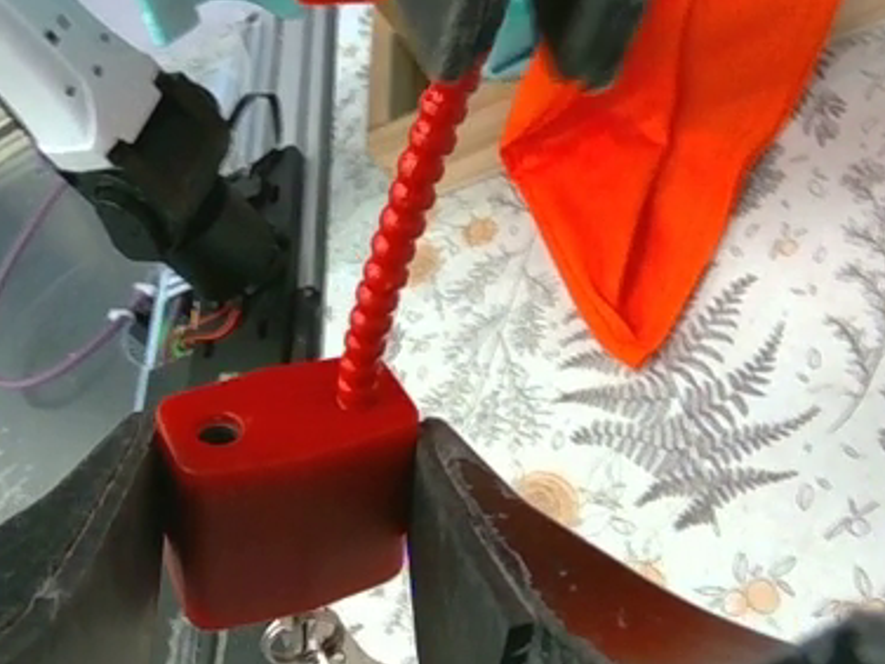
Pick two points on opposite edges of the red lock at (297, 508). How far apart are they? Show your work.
Real size ≈ 3.4 cm
Endpoints: (272, 367), (315, 606)
Size in the image = sqrt((315 - 272)^2 + (606 - 367)^2) = 243 px
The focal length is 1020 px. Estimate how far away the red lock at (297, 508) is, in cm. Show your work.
Distance from the camera = focal length * real size / size in the image = 1020 * 3.4 / 243 = 14.3 cm
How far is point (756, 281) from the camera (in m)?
0.439
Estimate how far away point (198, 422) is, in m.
0.137
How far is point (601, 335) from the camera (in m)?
0.456
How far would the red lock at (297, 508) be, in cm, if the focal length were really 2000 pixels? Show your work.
Distance from the camera = focal length * real size / size in the image = 2000 * 3.4 / 243 = 28.0 cm
